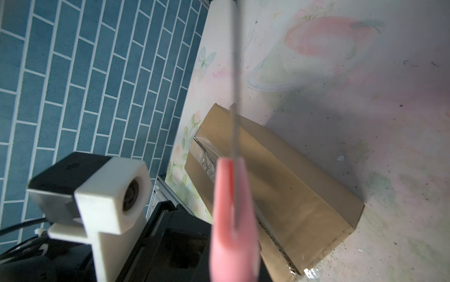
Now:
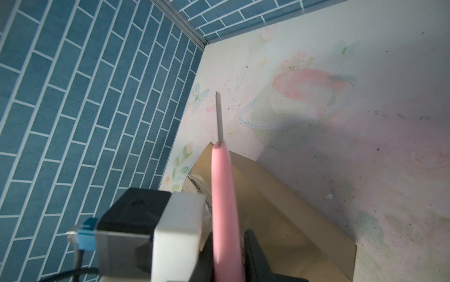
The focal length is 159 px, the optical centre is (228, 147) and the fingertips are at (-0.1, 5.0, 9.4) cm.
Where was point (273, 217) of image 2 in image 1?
[277, 171]
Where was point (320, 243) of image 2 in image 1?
[324, 195]
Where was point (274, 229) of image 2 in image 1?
[278, 183]
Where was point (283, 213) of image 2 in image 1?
[287, 168]
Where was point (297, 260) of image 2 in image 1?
[299, 211]
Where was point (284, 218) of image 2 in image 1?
[288, 172]
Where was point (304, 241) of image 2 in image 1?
[307, 192]
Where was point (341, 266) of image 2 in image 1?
[344, 216]
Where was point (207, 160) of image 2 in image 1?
[212, 122]
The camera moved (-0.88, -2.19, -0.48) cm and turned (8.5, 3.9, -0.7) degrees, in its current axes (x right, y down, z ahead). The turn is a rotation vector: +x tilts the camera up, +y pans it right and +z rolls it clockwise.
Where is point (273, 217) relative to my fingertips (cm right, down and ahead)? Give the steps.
Match in image 1: (277, 171)
Lens distortion: small, but non-square pixels can throw off triangulation
Depth by eye ~ 18.2 cm
Right of the camera ~ 5.1 cm
Down from the camera ~ 7.4 cm
Offset = (right, down, depth) - fingertips = (5.1, 7.4, 18.2) - (-0.1, 5.0, 9.4) = (5.2, 2.4, 8.8) cm
Would the fingertips close on that exact spot? no
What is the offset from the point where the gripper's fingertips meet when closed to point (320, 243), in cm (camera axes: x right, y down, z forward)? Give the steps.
Match in image 1: (324, 195)
Lens distortion: small, but non-square pixels can throw off triangulation
Depth by eye ~ 16.2 cm
Right of the camera ~ 9.4 cm
Down from the camera ~ 9.1 cm
Offset = (right, down, depth) - fingertips = (9.4, 9.1, 16.2) - (-0.1, 5.0, 9.4) = (9.5, 4.1, 6.8) cm
Would the fingertips close on that exact spot? no
